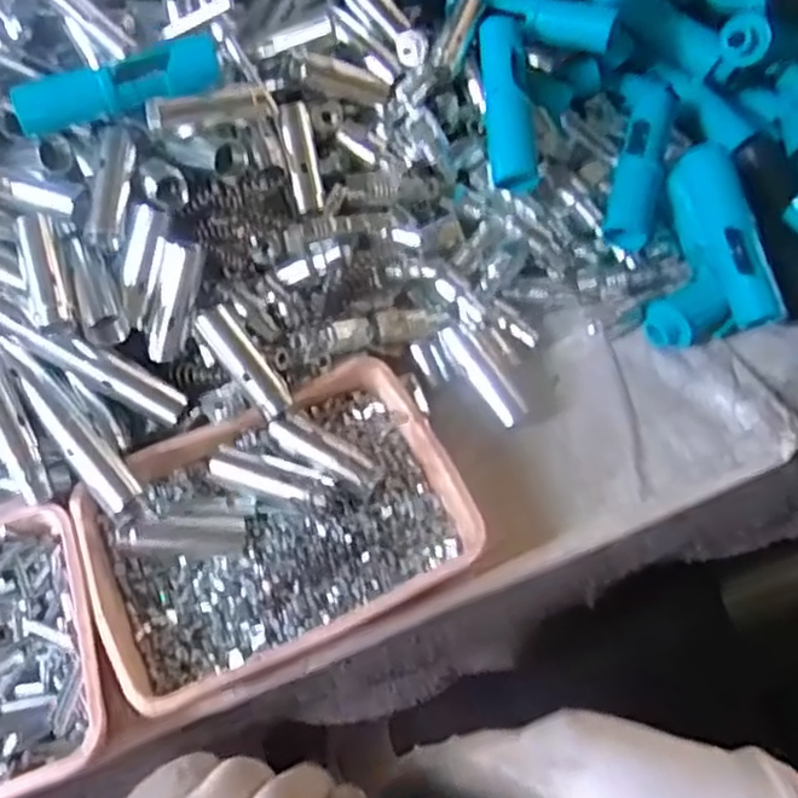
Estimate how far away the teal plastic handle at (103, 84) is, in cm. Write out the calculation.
Opposite edges: (10, 119), (220, 56)
Physical size: about 12.7 cm
Apparent size = sqrt((220 - 10)^2 + (119 - 56)^2) = 219 px
Focal length: about 820 px
Distance from the camera = focal length * physical size / apparent size = 820 * 12.7 / 219 = 47.6 cm
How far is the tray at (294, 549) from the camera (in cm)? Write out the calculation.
Opposite edges: (94, 621), (451, 456)
Physical size: about 21.9 cm
Apparent size = sqrt((451 - 94)^2 + (621 - 456)^2) = 393 px
Distance from the camera = focal length * physical size / apparent size = 820 * 21.9 / 393 = 45.7 cm
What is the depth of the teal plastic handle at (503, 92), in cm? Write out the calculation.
Opposite edges: (496, 12), (516, 192)
Physical size: about 12.1 cm
Apparent size = sqrt((516 - 496)^2 + (192 - 12)^2) = 181 px
Distance from the camera = focal length * physical size / apparent size = 820 * 12.1 / 181 = 54.8 cm
